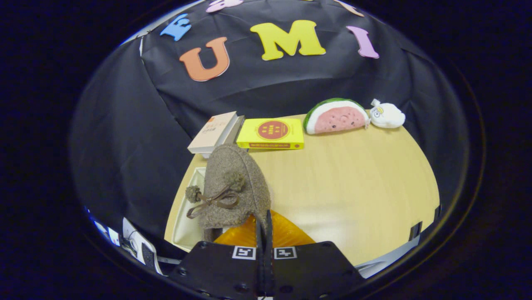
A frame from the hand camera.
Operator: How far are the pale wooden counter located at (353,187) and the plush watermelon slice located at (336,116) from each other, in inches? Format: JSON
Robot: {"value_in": 12.8}
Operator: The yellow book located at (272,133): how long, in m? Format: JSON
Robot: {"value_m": 0.265}
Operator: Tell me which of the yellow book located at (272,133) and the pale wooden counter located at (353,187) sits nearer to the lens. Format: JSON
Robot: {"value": "pale wooden counter"}
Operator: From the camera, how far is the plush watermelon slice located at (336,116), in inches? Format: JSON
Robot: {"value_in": 19.1}
